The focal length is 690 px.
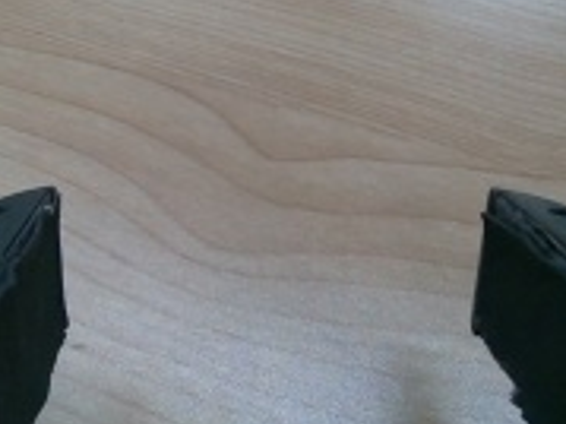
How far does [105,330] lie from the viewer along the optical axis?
0.131m

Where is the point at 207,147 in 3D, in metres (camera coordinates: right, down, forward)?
(-0.017, -0.015, 0.154)

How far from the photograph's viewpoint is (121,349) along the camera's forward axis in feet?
0.424

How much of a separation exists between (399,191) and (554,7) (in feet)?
0.230

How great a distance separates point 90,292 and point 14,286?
0.063 metres

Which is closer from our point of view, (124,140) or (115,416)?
(115,416)

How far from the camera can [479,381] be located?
130 millimetres

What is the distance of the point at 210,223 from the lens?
0.144 meters

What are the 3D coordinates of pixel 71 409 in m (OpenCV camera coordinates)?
(-0.039, 0.036, 0.123)

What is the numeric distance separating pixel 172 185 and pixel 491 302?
76 millimetres

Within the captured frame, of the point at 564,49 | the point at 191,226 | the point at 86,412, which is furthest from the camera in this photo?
the point at 564,49

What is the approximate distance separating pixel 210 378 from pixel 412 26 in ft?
0.330

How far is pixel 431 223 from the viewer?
0.146 m

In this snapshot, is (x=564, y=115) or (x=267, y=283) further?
(x=564, y=115)

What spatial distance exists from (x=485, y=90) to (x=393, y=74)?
0.83 inches

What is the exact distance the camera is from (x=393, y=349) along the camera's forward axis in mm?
132

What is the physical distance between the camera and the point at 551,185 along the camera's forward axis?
6.00 inches

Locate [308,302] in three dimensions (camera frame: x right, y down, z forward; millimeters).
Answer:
(5, 18, 136)

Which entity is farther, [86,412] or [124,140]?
[124,140]

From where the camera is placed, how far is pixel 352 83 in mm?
164

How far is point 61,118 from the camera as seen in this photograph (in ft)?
0.513

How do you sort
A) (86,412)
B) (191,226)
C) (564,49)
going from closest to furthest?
1. (86,412)
2. (191,226)
3. (564,49)
